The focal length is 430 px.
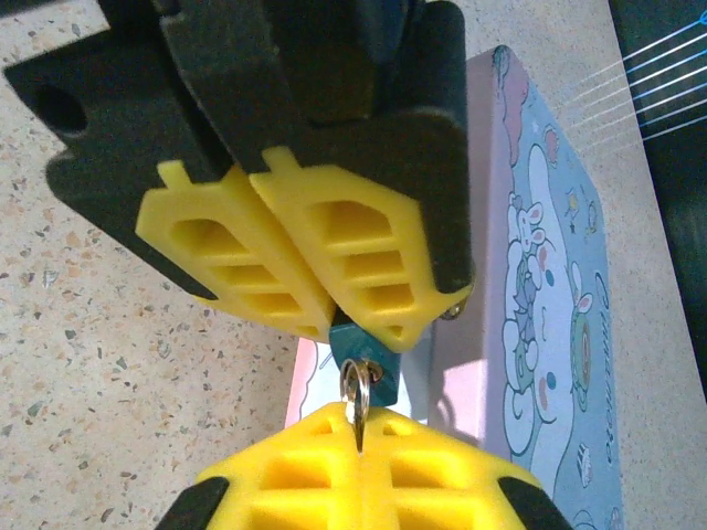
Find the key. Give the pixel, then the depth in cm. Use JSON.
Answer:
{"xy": [356, 411], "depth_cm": 8.5}

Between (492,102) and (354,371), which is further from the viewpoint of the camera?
(492,102)

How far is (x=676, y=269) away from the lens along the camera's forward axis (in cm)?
52.4

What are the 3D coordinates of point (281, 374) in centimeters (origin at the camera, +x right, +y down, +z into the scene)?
(-3.0, 4.3, 17.7)

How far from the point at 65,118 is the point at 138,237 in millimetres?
20

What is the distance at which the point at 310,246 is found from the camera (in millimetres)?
64

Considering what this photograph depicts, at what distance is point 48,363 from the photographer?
13.0 centimetres

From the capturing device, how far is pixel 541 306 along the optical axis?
14.2 cm

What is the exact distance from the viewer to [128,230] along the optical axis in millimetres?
63

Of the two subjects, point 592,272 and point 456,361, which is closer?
point 456,361

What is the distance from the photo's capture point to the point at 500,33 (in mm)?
351

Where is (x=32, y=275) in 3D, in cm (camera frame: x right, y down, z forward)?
(-9.9, 0.2, 13.2)

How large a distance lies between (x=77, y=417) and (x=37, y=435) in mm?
11

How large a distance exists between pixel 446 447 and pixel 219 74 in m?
0.064

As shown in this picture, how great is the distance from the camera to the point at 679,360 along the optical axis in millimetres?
467

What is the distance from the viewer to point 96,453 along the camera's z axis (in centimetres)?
13.3

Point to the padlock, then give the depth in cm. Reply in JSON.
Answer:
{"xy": [359, 348], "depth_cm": 9.2}

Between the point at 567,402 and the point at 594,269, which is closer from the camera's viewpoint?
the point at 567,402

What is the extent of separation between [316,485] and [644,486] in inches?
15.96

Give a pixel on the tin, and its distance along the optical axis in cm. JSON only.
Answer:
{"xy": [541, 309], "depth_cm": 14.2}
